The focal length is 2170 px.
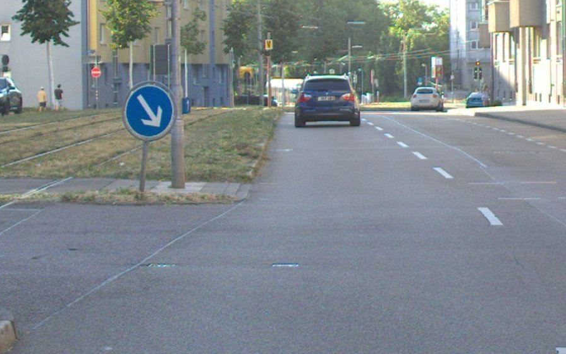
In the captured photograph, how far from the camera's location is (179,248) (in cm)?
1811

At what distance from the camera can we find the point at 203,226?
20.6 metres

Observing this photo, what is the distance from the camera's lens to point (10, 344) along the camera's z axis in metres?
11.2

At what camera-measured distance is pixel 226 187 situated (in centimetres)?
2757

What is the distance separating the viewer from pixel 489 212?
75.8 ft

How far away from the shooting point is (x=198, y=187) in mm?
27223

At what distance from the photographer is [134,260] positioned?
55.7ft
